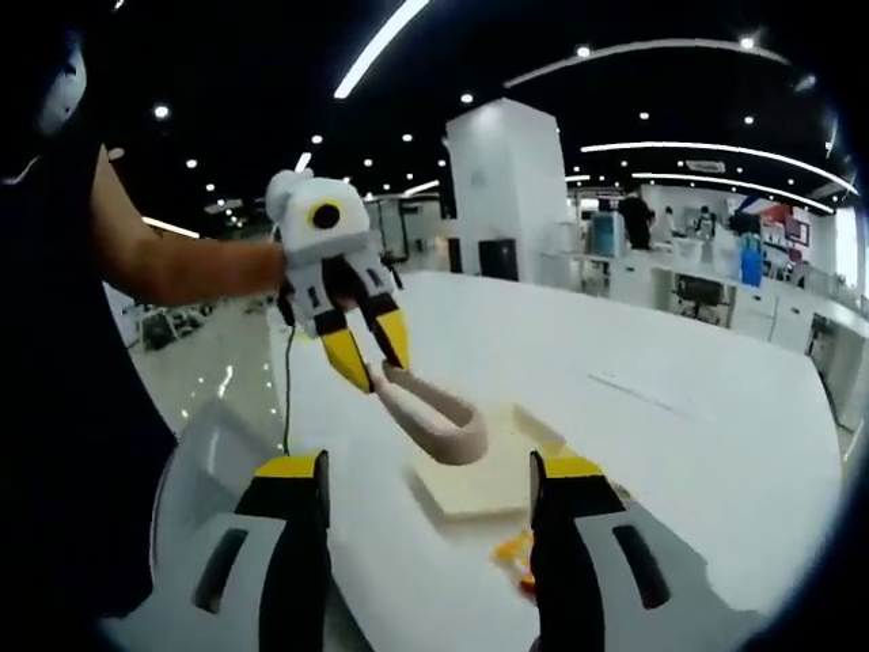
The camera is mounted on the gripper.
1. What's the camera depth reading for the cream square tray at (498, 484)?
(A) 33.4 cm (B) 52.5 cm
A
